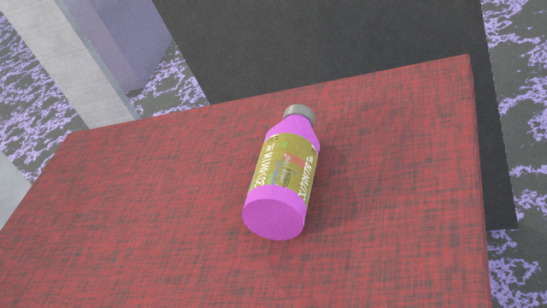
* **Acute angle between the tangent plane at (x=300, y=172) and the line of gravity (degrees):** 29
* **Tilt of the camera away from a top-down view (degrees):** 54
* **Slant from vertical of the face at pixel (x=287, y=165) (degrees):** 57
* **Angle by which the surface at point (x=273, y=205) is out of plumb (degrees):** 0
